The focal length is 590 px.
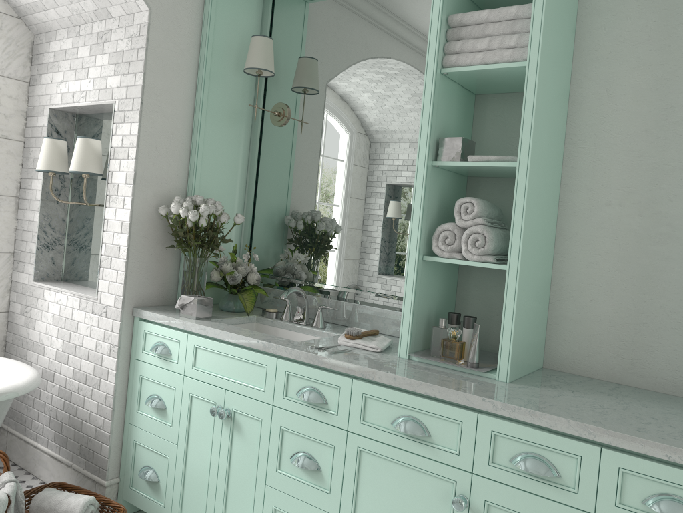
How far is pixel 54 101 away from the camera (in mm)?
3664

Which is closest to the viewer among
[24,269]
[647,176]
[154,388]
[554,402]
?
[554,402]

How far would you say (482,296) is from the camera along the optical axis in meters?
2.84

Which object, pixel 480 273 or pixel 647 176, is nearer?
pixel 647 176

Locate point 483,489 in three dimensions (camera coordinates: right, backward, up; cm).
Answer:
(49, -204, -89)

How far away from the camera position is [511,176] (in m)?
2.73

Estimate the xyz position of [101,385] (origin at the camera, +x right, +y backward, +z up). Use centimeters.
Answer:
(-131, -323, -84)

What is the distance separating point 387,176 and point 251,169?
100 cm

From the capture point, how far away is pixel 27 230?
3.78m

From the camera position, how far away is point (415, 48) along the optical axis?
3110mm

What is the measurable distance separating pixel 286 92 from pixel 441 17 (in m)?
1.32

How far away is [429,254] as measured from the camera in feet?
8.67

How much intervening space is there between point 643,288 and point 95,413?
112 inches

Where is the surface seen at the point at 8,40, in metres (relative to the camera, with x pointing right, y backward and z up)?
(-2.10, -3.73, 1.20)

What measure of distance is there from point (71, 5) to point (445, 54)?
226cm

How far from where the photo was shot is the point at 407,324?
2.57 metres

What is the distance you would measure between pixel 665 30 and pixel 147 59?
8.17 feet

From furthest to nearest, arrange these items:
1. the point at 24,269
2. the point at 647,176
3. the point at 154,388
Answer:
the point at 24,269 → the point at 154,388 → the point at 647,176

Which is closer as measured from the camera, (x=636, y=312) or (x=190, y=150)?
(x=636, y=312)

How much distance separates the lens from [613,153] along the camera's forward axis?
8.30 feet

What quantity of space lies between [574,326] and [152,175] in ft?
7.49

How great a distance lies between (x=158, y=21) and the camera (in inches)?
126

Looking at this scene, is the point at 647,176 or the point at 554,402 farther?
the point at 647,176
